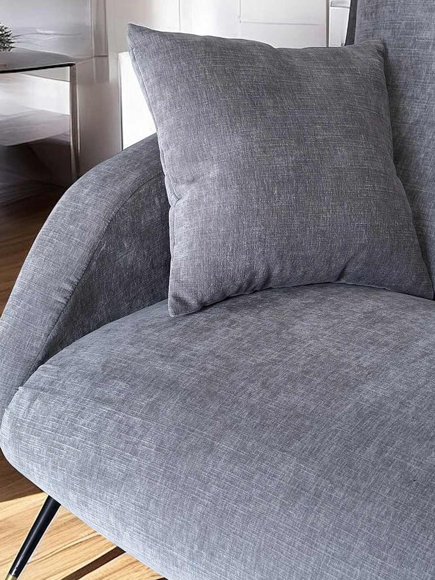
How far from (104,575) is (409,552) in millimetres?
717

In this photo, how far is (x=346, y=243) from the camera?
1.31m

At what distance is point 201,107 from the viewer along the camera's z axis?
1.31 meters

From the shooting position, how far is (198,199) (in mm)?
1282

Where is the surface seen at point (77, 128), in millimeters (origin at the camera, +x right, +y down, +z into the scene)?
(-591, -683, 4002)

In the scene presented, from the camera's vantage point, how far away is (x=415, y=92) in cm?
149

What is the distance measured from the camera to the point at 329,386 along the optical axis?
1.04 meters

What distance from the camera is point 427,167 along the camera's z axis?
1.46 meters

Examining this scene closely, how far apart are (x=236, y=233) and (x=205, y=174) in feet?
0.32

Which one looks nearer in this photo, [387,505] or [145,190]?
[387,505]

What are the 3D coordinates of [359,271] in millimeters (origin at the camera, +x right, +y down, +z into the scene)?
(204, -27, 1349)

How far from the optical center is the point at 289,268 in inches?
51.1

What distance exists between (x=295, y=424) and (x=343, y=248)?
0.39 meters

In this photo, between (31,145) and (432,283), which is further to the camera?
(31,145)

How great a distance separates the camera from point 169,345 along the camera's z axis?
1178 mm

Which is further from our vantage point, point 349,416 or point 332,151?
point 332,151

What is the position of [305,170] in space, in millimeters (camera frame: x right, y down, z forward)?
(122, -165, 1297)

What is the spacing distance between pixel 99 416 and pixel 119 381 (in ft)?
0.16

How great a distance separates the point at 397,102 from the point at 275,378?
634 mm

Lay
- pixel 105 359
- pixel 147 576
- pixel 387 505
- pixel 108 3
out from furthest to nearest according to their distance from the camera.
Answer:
pixel 108 3 > pixel 147 576 > pixel 105 359 > pixel 387 505

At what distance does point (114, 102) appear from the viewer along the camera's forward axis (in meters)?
3.97

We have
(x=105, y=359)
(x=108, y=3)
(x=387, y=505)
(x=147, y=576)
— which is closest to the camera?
(x=387, y=505)

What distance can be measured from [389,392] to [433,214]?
0.51 meters
